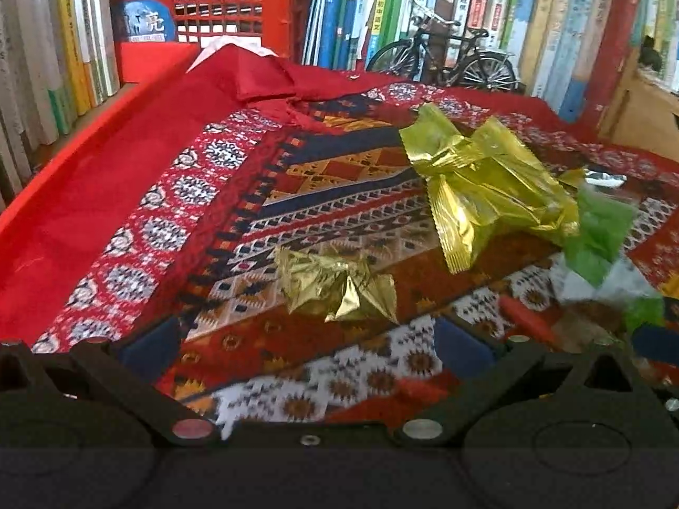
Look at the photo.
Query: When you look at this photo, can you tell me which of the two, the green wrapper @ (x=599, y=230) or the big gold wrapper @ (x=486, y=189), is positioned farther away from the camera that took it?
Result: the big gold wrapper
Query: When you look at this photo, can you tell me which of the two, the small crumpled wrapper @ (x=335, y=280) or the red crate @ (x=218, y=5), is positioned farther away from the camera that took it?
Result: the red crate
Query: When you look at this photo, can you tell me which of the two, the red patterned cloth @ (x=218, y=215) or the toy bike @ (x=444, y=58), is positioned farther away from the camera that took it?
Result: the toy bike
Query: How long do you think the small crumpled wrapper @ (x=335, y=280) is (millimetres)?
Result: approx. 66 mm
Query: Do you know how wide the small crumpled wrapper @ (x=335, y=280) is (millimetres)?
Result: approx. 35 mm
